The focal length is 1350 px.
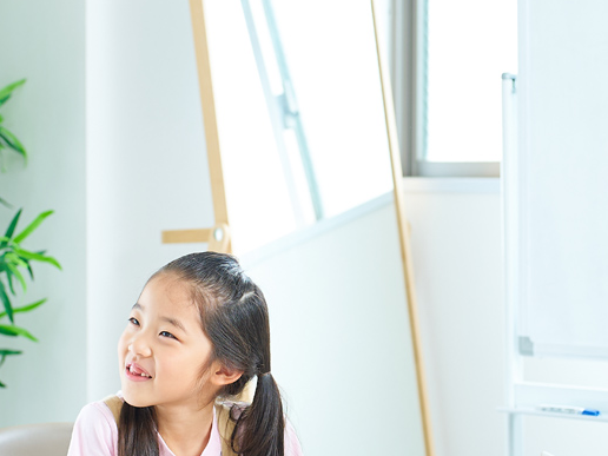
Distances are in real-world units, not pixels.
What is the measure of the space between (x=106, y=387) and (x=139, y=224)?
432 millimetres

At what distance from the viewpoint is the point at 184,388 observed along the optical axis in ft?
6.38

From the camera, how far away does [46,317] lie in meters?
3.52

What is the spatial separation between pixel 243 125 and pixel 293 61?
0.88 feet

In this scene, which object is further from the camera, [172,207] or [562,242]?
[172,207]

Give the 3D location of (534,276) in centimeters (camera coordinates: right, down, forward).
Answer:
(49, 10, 284)

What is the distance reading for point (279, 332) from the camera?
3.40m

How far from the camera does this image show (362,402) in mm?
3528

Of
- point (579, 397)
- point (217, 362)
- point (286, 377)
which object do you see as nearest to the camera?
point (217, 362)

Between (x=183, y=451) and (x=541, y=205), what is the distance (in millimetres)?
1169

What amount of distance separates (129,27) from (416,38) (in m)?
0.84

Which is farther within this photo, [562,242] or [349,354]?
[349,354]

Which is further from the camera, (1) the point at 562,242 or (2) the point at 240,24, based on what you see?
(2) the point at 240,24

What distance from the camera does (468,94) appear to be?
3717 mm

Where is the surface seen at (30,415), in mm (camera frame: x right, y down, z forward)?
(-724, 496, 3574)

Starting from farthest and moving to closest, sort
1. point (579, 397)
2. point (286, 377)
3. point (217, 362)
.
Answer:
point (286, 377) → point (579, 397) → point (217, 362)

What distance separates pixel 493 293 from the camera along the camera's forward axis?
138 inches

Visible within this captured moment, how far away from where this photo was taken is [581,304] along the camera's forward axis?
109 inches

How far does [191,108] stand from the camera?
3.67 m

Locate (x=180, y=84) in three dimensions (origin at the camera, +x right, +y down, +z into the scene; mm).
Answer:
(-329, -384, 3636)

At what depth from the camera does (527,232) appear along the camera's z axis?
2858 mm

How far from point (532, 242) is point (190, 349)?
1.12m

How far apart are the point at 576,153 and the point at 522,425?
0.72 metres
